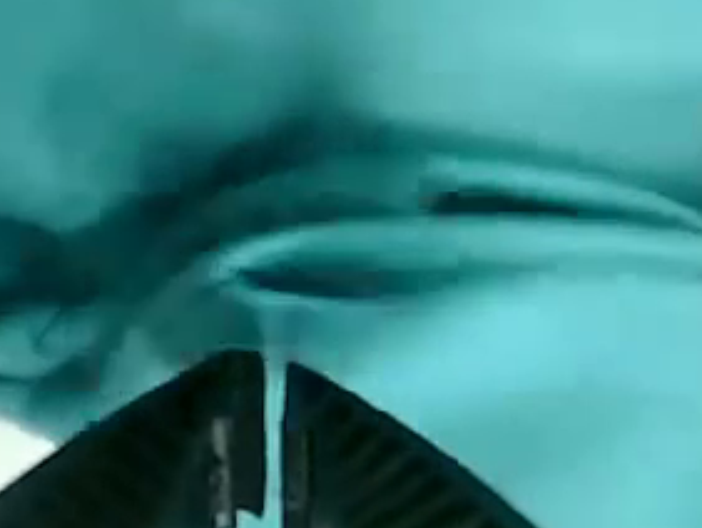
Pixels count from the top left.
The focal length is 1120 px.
What's the distance from my viewpoint to pixel (613,387) in cm? Answer: roughly 17.3 cm
Tell me the distance from the viewpoint to pixel (531,175). (in cm) Answer: roughly 16.1 cm
depth of pixel (683,170)
(in cm) Answer: roughly 16.3 cm
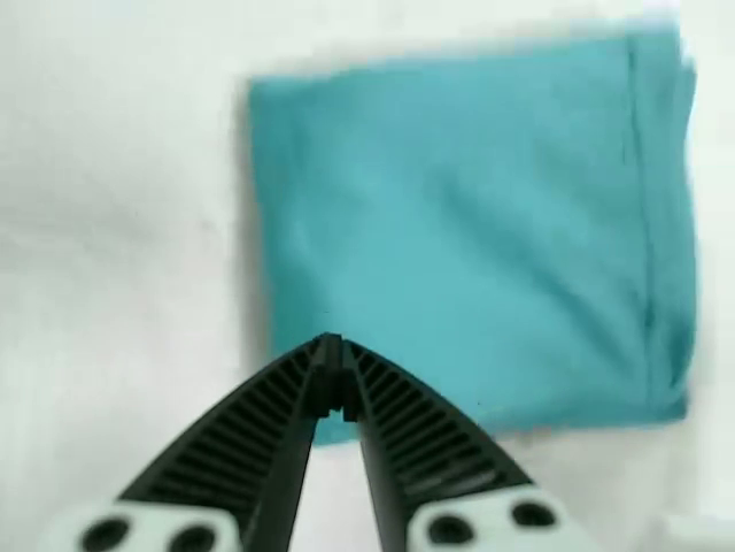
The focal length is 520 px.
What's the distance from my viewpoint to the teal shirt at (471,230) in cm? Answer: roughly 21.4 cm
Tell me the distance from the viewpoint to pixel (330,224). (in cm) Answer: roughly 20.9 cm
depth of pixel (453,28)
(in cm) Answer: roughly 21.9 cm
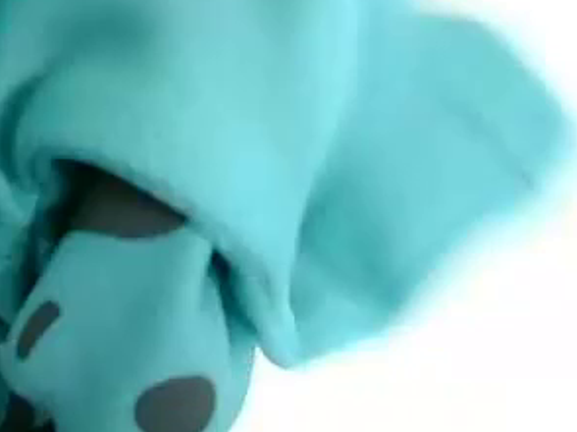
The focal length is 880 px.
What's the distance from my viewpoint to pixel (550,407) in cm? Answer: roughly 20.1 cm
Tell me the distance from the viewpoint to pixel (562,75). (in cm) Answer: roughly 18.6 cm
depth of pixel (434,401)
(in cm) Answer: roughly 19.9 cm
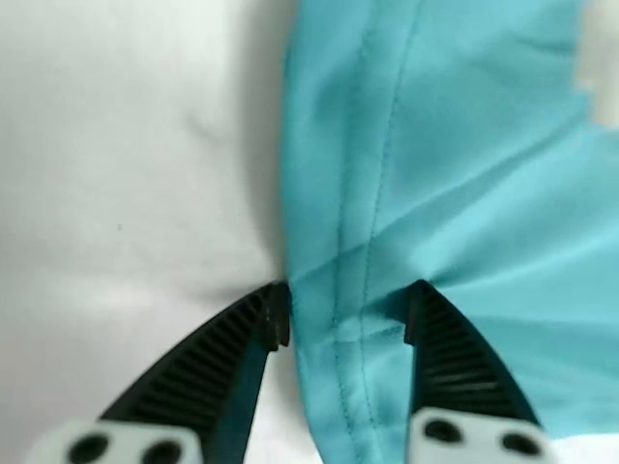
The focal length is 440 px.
What's the distance from my viewpoint to pixel (405,249) in cm? Answer: roughly 12.0 cm
Tell me the distance from the viewpoint to pixel (184,40). (in cm) Answer: roughly 9.2 cm
depth of the teal shirt at (435,145)
(in cm) Answer: roughly 10.9 cm
